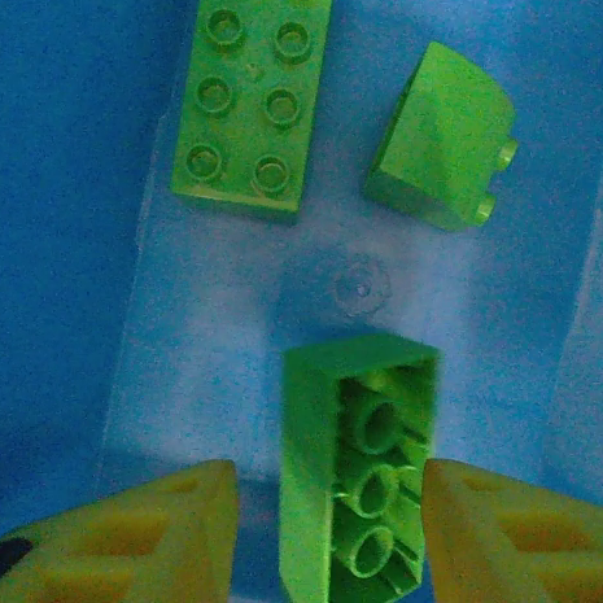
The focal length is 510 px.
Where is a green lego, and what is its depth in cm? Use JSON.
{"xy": [442, 149], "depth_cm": 11.6}
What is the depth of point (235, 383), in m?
0.141
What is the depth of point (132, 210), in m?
0.131
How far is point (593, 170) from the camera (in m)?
0.146
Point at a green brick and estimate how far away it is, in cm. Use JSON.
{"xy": [261, 29], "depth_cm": 12.0}
